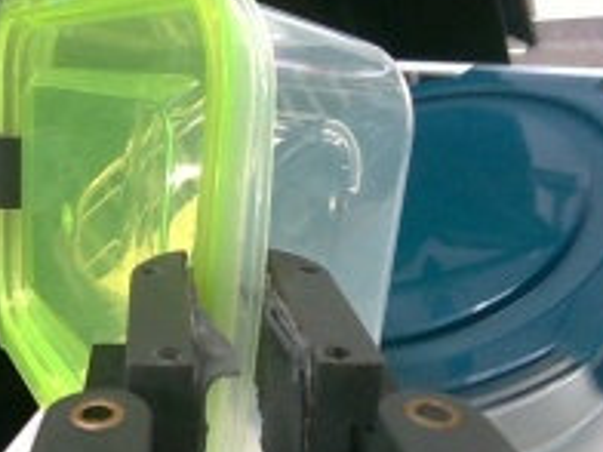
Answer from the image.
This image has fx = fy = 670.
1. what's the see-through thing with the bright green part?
it's a clear plastic container with a lime green lid.
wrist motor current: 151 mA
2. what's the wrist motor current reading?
the wrist motor current is 151 mA.
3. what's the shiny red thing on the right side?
it's blue, not red
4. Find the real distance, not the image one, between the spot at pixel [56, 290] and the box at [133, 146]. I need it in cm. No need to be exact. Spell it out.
six centimetres
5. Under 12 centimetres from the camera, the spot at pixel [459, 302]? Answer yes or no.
no
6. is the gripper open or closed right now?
closed on the container's edge
